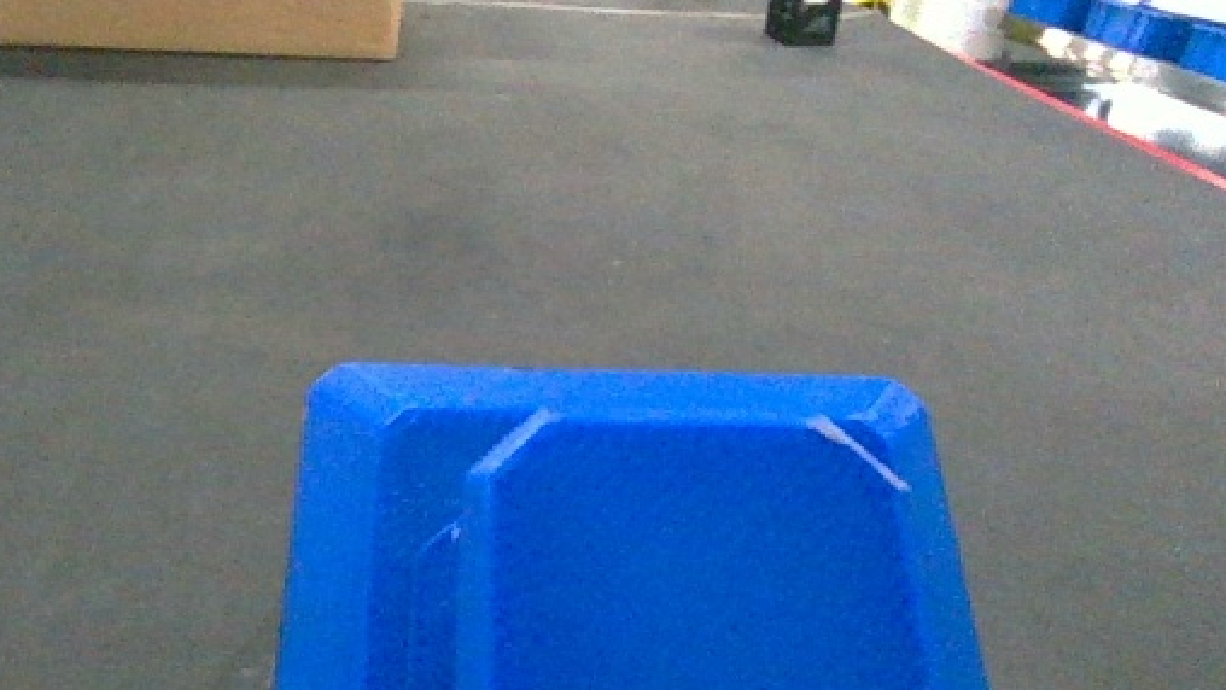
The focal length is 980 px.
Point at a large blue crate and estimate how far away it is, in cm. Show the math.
Location: (628, 662)
Edge pixels: (281, 645), (976, 645)
Apparent size = 976 - 281 = 695 px
True size ~ 4.7 cm
Depth = focal length * true size / apparent size = 980 * 4.7 / 695 = 6.6 cm
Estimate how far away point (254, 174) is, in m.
0.795
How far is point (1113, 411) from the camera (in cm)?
54.7
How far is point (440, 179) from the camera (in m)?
0.807
